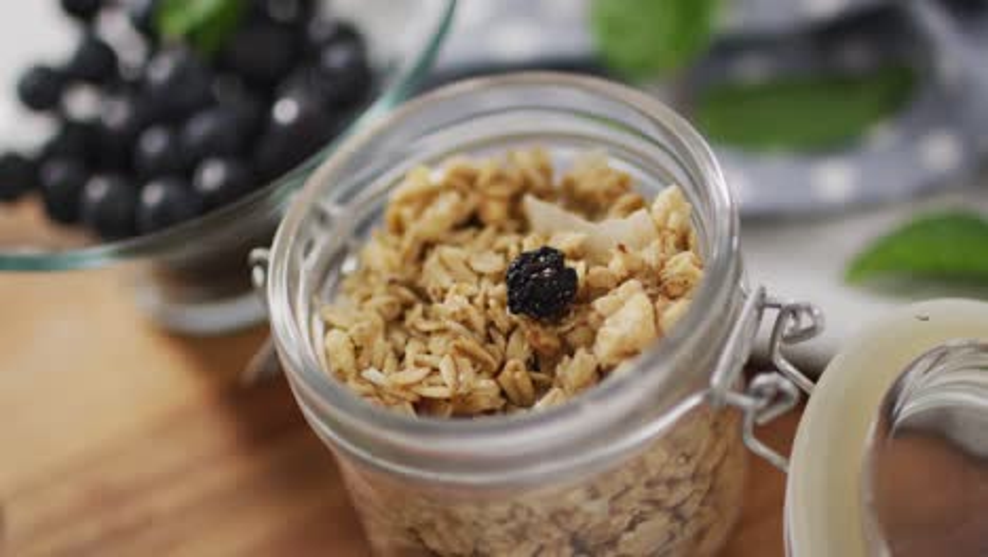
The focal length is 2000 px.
Q: need width of the jar rim seen at (524, 423)
A) 3.8 centimetres
B) 5.5 centimetres
C) 8.1 centimetres
A: C
Q: I want the one farther from the camera, the green leaf seen at (803, 110) or the granola in jar seen at (473, 306).
A) the green leaf
B) the granola in jar
A: A
Q: The green leaf seen at (803, 110), length end to end?
A) 31.6 centimetres
B) 17.6 centimetres
C) 5.5 centimetres
D) 9.8 centimetres
A: C
Q: Estimate the camera's range to the metal clasp on jar seen at (769, 382).
A) 34.7 centimetres
B) 7.5 centimetres
C) 16.2 centimetres
A: A
